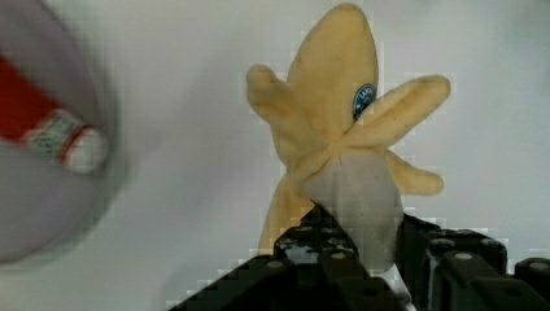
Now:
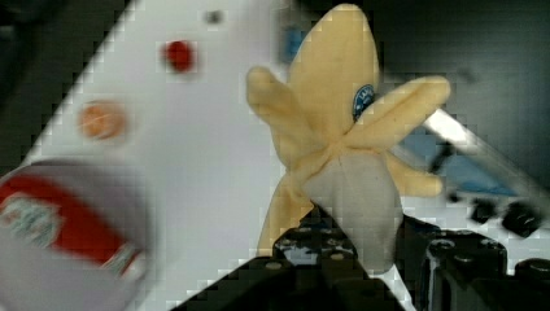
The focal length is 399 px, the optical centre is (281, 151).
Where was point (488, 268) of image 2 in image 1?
on the gripper
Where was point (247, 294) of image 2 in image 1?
on the gripper
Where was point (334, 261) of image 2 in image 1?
on the gripper
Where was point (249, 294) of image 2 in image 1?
on the gripper
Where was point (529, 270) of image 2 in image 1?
on the gripper
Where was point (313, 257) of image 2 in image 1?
on the gripper
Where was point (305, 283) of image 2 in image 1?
on the gripper
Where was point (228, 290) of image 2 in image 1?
on the gripper
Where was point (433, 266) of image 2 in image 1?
on the gripper
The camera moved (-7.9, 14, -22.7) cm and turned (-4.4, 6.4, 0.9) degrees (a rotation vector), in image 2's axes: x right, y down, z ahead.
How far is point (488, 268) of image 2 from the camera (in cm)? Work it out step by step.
In image 1: it moves with the camera, so can't triangulate
Estimated depth ≈ 10.9 cm
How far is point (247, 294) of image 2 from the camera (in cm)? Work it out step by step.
In image 1: it moves with the camera, so can't triangulate
Estimated depth ≈ 9.5 cm
